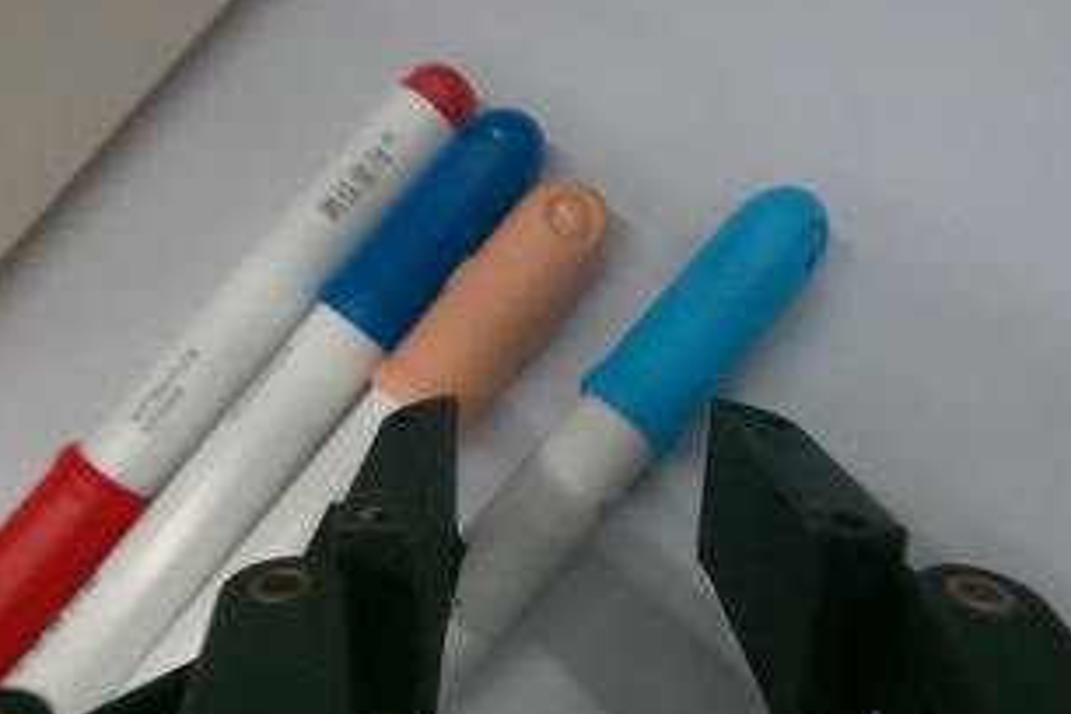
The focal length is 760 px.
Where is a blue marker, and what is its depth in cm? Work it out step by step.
Location: (299, 397)
Edge pixels: (248, 386), (319, 444)
Size in the image = √((319 - 248)² + (444 - 386)²) = 92 px
Actual size ≈ 1.4 cm
Depth = focal length · actual size / size in the image = 760 · 1.4 / 92 = 11.6 cm
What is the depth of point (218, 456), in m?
0.116
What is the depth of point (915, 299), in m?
0.122
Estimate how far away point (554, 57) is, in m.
0.143
